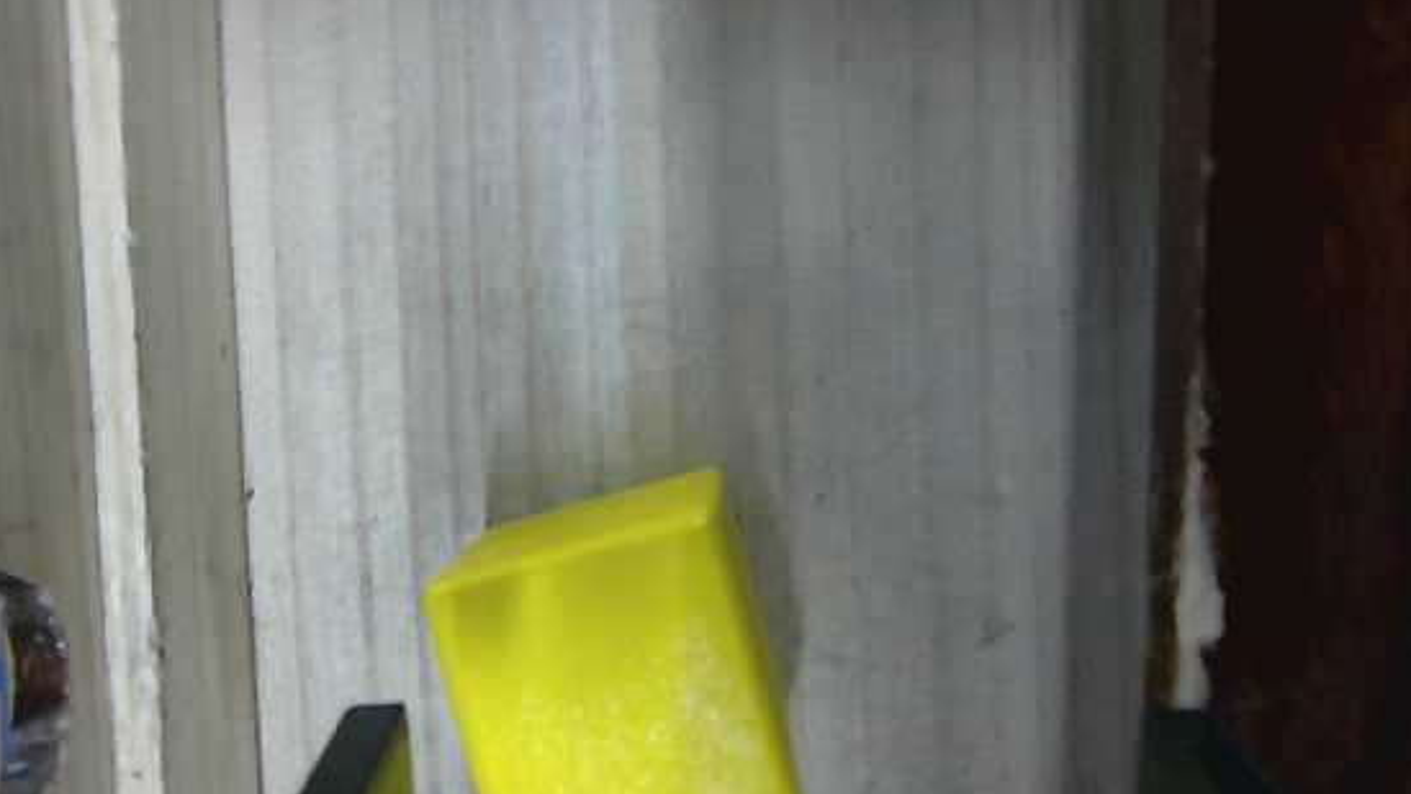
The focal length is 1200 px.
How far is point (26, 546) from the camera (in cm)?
18.1
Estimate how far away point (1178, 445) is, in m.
0.15
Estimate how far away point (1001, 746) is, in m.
0.24
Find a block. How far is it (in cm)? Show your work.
Location: (602, 643)
Endpoints: (459, 723), (766, 639)
Size in pixels = sqrt((766 - 459)**2 + (723 - 639)**2) = 318 px
True size ~ 5.1 cm
Depth = focal length * true size / size in pixels = 1200 * 5.1 / 318 = 19.2 cm
